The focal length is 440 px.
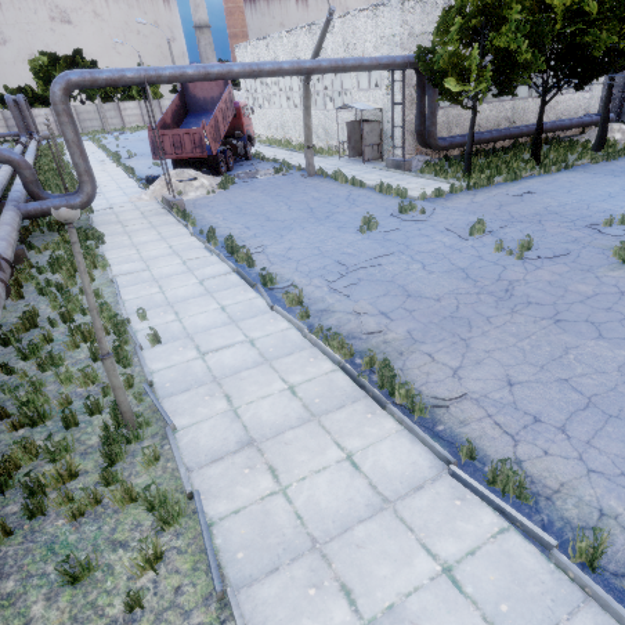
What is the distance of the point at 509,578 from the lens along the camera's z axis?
4190mm

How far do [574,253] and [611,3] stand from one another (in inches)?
642

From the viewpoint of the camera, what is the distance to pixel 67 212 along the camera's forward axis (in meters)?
6.04

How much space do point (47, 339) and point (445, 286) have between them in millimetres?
9075

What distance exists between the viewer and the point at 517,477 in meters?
5.30

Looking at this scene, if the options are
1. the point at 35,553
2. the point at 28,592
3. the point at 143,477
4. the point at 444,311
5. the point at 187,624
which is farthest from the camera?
the point at 444,311

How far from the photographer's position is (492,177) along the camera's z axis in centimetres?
2123

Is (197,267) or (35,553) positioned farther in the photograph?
(197,267)

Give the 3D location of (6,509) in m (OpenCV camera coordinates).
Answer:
(-3.94, 2.59, 5.98)

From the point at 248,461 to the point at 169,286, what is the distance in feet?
24.5

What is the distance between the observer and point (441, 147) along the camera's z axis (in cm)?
2503

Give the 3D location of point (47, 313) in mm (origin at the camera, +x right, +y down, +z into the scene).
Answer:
(-6493, 80, 11713)

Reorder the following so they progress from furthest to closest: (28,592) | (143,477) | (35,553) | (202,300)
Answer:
(202,300) → (143,477) → (35,553) → (28,592)

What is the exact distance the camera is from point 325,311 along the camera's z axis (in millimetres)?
10169

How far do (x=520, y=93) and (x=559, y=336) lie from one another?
2872 centimetres

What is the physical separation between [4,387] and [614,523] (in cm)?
1004

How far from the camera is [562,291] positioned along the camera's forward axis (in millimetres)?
9848

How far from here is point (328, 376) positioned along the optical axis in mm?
7830

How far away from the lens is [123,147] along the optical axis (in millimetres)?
48509

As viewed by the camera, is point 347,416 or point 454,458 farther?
point 347,416

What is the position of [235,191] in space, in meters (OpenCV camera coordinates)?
(-3.75, -6.04, 23.51)

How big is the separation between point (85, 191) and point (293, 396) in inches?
594

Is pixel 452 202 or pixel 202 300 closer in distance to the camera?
pixel 202 300
